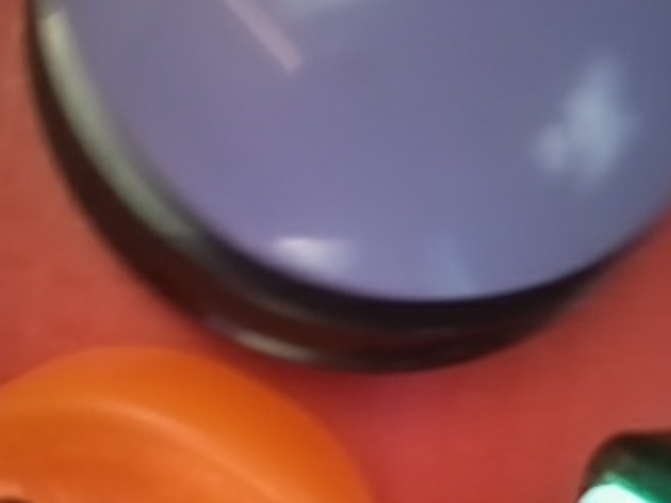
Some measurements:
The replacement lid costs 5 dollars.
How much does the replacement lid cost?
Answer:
The replacement lid costs 5 dollars.
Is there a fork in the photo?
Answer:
No, there is no fork in view.
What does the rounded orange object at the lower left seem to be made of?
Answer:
Smooth plastic
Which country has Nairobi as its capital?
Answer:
Kenya
As seen in the photo, which lies farther from the camera: the point at column 568, row 465 or the point at column 268, row 159?
Answer:
the point at column 568, row 465
Between the point at column 296, row 122 and the point at column 594, row 364, what's closest to the camera?
Answer:
the point at column 296, row 122
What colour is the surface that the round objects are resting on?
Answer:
Red
